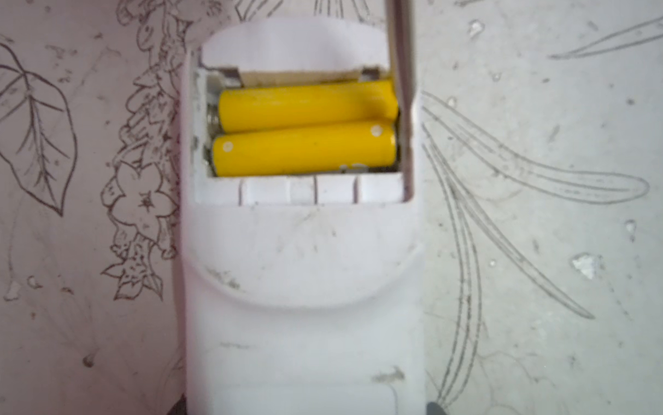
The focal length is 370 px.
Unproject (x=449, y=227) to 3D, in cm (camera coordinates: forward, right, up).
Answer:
(10.0, 3.1, -0.5)

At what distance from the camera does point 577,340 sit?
0.098 m

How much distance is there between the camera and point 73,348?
10.0 cm

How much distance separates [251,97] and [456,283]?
6.9 cm

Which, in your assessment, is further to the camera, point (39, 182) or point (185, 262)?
point (39, 182)

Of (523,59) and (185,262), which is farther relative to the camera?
(523,59)

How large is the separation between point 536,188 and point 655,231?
1.20 inches

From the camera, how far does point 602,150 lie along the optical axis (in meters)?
0.100

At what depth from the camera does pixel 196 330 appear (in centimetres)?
8.0

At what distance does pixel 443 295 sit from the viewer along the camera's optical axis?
0.326ft

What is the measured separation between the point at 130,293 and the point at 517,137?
113 millimetres

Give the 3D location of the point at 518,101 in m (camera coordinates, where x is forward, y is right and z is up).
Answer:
(0.101, 0.049, 0.026)

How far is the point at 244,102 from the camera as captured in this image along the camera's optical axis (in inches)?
3.42

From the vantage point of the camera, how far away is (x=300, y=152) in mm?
85

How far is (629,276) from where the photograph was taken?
99mm

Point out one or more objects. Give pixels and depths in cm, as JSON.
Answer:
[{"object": "white plastic remote", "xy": [297, 348], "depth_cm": 8.0}]

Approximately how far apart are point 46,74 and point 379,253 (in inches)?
4.23
